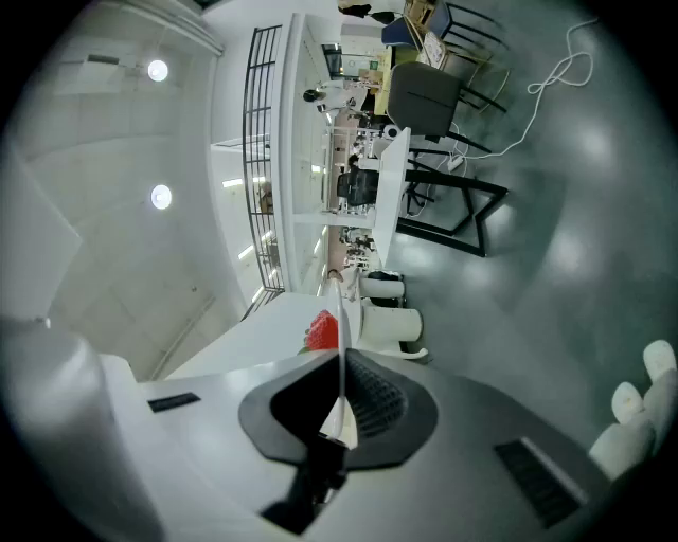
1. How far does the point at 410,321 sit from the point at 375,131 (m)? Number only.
3.77
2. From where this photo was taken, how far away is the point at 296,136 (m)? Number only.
3.00
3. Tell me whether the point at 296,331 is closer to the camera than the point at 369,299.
Yes.
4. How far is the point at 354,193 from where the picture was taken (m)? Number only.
1.91
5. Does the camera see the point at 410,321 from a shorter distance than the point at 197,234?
Yes.
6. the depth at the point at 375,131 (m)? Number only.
2.78
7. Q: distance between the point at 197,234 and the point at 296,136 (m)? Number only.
3.91
